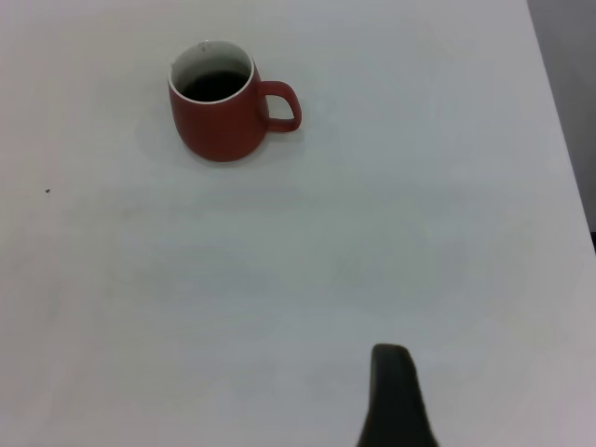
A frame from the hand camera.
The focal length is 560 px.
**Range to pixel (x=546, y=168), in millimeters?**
Approximately 494mm.

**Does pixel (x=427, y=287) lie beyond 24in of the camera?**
No.

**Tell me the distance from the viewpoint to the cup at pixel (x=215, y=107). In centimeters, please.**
Approximately 45.7cm.

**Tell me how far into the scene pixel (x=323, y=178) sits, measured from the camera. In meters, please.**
Approximately 0.499m.

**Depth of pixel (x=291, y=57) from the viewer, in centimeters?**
Approximately 56.9cm.

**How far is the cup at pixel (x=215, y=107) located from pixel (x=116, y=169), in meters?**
Approximately 0.121m.

